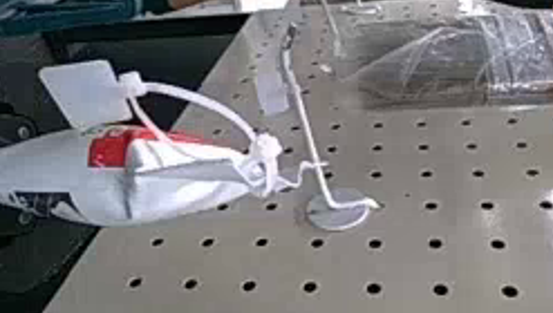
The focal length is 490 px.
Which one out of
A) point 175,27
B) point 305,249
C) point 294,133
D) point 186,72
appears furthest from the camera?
point 175,27

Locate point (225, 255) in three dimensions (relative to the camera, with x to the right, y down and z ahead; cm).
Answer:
(-2.6, 5.1, 24.8)

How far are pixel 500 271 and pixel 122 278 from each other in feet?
0.595

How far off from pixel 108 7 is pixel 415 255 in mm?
264

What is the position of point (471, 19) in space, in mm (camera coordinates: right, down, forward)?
(84, -60, 207)

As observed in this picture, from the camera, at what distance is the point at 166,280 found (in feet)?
0.784

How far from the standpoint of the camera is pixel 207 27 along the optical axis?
0.653 m

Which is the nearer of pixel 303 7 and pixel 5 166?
pixel 5 166

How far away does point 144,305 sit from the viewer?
22.8 centimetres

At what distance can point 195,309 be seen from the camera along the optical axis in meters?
0.221

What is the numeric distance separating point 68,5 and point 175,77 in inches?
7.81

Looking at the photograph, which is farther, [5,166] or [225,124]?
[225,124]

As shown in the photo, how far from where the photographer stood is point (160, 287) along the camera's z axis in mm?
237

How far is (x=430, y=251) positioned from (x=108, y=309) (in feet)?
0.507

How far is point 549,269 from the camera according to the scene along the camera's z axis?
208 mm

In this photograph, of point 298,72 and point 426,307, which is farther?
point 298,72

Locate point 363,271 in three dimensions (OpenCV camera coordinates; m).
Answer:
(0.041, 0.054, 0.224)

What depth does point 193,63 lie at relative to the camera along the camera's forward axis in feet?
1.907

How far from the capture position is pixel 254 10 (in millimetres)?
628

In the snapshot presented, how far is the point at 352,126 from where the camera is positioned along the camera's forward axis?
337mm

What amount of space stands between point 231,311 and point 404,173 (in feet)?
0.429

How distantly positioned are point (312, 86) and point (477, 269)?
225mm

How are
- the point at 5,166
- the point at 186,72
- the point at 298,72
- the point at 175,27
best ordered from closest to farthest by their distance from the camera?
the point at 5,166 < the point at 298,72 < the point at 186,72 < the point at 175,27
